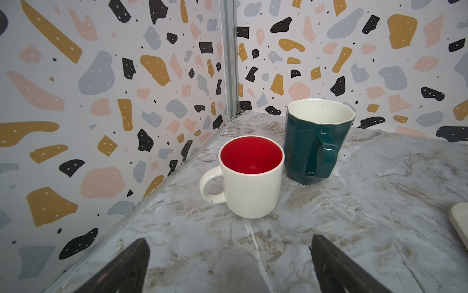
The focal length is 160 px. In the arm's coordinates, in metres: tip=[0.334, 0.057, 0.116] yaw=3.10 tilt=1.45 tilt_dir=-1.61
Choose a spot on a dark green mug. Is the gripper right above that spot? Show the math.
Dark green mug: at (314, 150)
Where the gripper would land: below the image
Error right in the image ≈ 0.108 m
Error up in the image ≈ 0.130 m
Image right, in the arm's axes = (cos(yaw), sin(yaw)) = (cos(3.10), sin(3.10)) = (-0.999, 0.042)
Image up, in the arm's axes = (-sin(yaw), cos(yaw)) = (-0.042, -0.999)
Move = error right × image right + error up × image up = 0.108 × (-0.999, 0.042) + 0.130 × (-0.042, -0.999) = (-0.113, -0.125) m
Target = tip + move = (0.334, 0.057) + (-0.113, -0.125) = (0.221, -0.068) m
Length of the move = √((-0.113)² + (-0.125)²) = 0.169 m
Lined up (within 0.02 m)? 0.169 ≥ 0.02, so no
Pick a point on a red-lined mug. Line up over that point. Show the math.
Red-lined mug: at (251, 156)
Where the gripper would land: below the image
Error right in the image ≈ 0.028 m
Error up in the image ≈ 0.155 m
Image right, in the arm's axes = (cos(yaw), sin(yaw)) = (cos(3.10), sin(3.10)) = (-0.999, 0.042)
Image up, in the arm's axes = (-sin(yaw), cos(yaw)) = (-0.042, -0.999)
Move = error right × image right + error up × image up = 0.028 × (-0.999, 0.042) + 0.155 × (-0.042, -0.999) = (-0.034, -0.154) m
Target = tip + move = (0.334, 0.057) + (-0.034, -0.154) = (0.300, -0.097) m
Length of the move = √((-0.034)² + (-0.154)²) = 0.158 m
Lined up before the move (within 0.02 m)? 0.158 ≥ 0.02, so no
